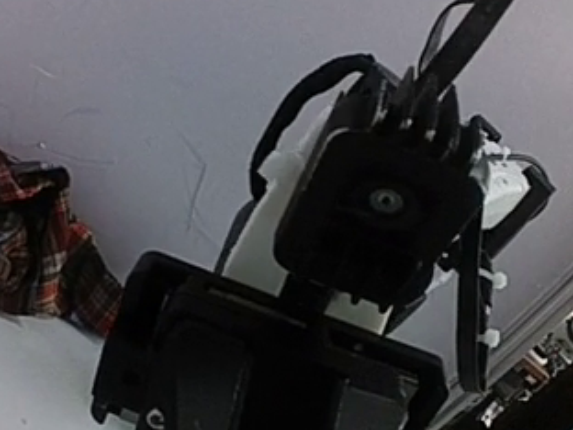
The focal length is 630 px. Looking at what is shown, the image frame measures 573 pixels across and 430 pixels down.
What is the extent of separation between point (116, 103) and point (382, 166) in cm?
61.1

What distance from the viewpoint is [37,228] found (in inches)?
25.36

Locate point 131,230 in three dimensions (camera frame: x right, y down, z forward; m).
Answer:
(-0.188, 0.019, 0.741)

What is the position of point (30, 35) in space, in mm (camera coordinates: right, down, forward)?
(-296, -208, 664)

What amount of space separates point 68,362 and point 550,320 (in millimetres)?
574

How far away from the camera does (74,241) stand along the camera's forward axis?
68.7cm

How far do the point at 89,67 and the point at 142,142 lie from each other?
107 millimetres

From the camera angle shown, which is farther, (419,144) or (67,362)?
(67,362)

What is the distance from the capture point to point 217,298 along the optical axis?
17.1 cm

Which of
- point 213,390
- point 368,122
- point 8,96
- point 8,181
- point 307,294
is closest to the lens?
point 368,122

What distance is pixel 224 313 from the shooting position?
0.167 meters

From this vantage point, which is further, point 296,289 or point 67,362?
point 67,362

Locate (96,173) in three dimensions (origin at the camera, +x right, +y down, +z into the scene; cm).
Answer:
(-22.5, -4.9, 71.8)

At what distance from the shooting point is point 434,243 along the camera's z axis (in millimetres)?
138

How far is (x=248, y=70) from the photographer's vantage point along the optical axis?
66.2 centimetres

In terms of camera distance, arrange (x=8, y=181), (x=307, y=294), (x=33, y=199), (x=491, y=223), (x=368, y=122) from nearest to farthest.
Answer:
(x=368, y=122)
(x=307, y=294)
(x=491, y=223)
(x=8, y=181)
(x=33, y=199)

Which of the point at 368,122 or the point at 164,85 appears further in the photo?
the point at 164,85

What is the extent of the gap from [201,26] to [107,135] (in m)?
0.167

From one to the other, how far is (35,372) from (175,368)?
512 millimetres

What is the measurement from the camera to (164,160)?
70.7 cm

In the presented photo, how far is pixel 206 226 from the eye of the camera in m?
0.731

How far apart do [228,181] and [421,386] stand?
0.544m

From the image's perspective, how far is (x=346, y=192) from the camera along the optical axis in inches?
5.23
